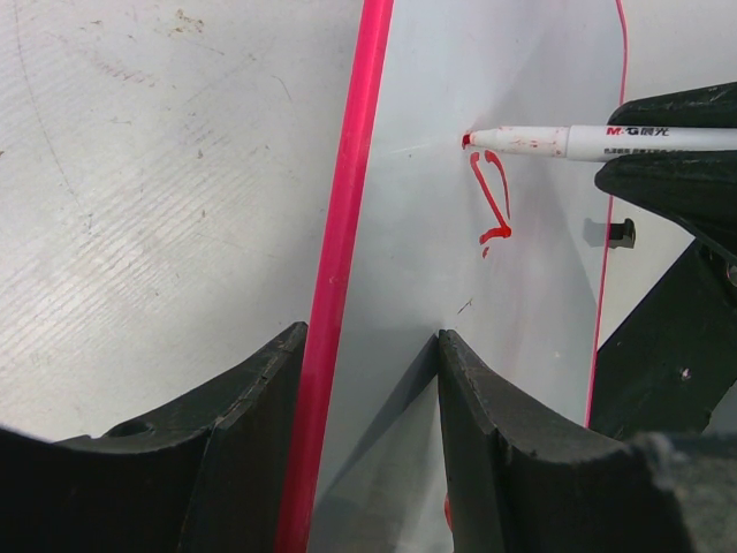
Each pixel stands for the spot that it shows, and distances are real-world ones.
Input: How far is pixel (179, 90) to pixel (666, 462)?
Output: 30.4 centimetres.
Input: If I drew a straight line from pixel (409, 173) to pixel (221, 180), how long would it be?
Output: 18.1 centimetres.
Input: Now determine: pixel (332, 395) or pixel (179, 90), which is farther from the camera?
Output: Pixel (179, 90).
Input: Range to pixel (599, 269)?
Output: 32.8 centimetres.
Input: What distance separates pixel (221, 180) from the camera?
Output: 29.0 centimetres.
